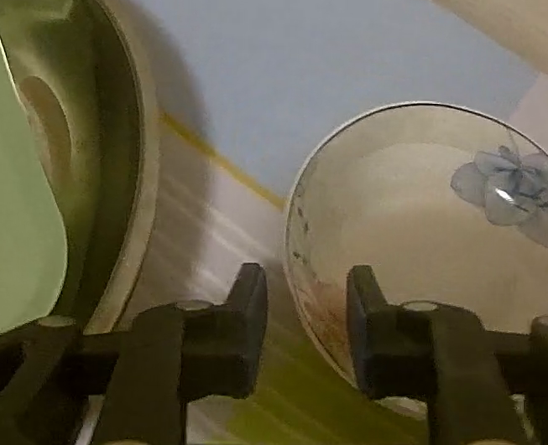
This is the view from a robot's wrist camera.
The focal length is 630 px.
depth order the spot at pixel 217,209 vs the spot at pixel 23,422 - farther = spot at pixel 217,209
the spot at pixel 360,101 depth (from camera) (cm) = 22.6
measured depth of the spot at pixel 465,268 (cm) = 19.2
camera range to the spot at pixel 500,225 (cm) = 19.8
